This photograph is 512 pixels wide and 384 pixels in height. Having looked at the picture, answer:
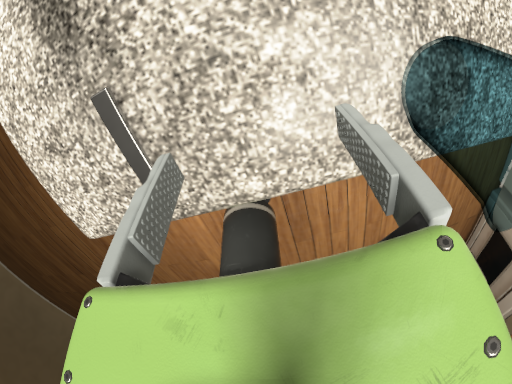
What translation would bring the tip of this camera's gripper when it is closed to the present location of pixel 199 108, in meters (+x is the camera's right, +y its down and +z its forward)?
(-0.041, -0.033, 0.026)

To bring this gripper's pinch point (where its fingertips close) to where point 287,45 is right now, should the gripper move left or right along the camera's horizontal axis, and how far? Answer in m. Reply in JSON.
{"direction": "right", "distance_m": 0.023}

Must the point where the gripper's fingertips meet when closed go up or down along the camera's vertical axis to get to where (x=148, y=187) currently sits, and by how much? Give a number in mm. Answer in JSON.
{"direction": "down", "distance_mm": 28}

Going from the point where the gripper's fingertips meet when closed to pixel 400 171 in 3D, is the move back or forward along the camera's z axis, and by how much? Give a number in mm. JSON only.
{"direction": "back", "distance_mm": 69}

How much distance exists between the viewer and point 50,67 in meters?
0.128

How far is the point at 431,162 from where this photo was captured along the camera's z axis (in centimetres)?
131.1

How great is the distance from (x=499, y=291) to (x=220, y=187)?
291.6 centimetres

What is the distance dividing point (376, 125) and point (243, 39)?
0.103 meters

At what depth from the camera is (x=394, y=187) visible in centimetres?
7.8

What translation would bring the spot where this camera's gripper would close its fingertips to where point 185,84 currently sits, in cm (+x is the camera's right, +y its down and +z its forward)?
(-5.0, -4.8, 1.2)

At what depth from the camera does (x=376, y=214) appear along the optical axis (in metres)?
1.607

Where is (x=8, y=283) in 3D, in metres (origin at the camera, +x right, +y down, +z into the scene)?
(-4.385, 1.621, 2.343)

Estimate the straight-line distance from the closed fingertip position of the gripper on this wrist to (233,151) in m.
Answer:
0.054

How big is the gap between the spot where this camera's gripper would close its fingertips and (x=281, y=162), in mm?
65

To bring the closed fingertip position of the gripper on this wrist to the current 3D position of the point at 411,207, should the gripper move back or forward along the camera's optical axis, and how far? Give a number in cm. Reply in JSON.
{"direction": "back", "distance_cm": 7.4}

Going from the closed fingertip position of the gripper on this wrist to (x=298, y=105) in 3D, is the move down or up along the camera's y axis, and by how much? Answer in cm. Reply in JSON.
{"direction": "up", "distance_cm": 3.5}

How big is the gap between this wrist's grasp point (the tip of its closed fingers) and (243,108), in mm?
43

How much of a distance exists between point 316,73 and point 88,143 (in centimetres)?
20.4

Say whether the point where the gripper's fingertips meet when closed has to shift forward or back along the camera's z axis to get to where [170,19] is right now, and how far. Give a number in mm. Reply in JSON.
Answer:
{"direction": "back", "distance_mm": 20}

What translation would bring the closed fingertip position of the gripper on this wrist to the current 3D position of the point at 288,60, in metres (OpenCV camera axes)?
(0.024, -0.061, 0.004)
